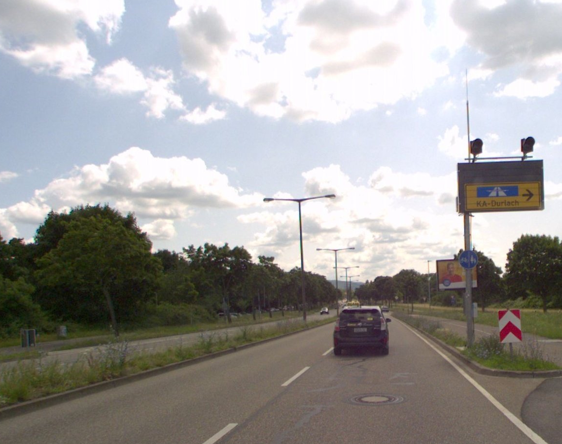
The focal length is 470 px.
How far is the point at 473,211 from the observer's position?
1387 cm

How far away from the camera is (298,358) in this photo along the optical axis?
1425 cm

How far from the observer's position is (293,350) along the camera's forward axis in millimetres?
16903

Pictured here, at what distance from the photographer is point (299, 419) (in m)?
6.26

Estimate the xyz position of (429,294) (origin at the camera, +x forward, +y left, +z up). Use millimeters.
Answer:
(71130, -23555, -10985)

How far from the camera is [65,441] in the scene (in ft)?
19.1

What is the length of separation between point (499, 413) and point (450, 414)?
28.4 inches

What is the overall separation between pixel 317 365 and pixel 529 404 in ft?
21.3

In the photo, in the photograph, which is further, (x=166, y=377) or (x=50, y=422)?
(x=166, y=377)

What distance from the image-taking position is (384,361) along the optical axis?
12563 mm

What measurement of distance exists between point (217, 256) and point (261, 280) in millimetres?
14050

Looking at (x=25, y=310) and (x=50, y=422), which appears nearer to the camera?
(x=50, y=422)

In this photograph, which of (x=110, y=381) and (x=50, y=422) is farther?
(x=110, y=381)

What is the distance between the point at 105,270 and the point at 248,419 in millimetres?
34341

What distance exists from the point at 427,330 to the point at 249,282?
4855cm

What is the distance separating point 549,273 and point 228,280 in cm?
4418

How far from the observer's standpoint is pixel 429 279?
235 ft

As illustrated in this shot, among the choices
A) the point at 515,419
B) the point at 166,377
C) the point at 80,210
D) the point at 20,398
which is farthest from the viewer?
the point at 80,210

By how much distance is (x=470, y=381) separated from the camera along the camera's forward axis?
28.3ft

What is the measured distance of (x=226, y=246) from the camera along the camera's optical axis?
62.0 m

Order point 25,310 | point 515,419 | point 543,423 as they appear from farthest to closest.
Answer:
point 25,310 > point 515,419 > point 543,423

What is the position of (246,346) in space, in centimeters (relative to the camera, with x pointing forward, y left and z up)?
(1844, 125, -478)

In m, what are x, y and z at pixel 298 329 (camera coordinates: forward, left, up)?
(30.31, -1.23, -6.84)
